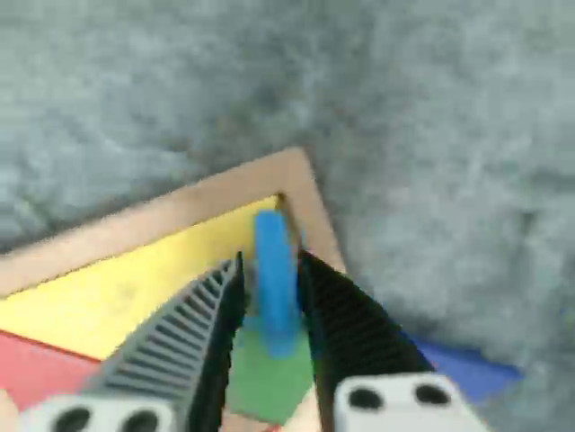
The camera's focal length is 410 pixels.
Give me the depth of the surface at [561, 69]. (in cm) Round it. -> 11 cm.
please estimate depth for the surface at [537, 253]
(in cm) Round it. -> 13 cm.
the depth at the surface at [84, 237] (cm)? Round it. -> 11 cm.
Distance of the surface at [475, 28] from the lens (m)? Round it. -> 0.11 m.
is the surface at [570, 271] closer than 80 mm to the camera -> No.
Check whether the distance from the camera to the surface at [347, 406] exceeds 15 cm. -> No.
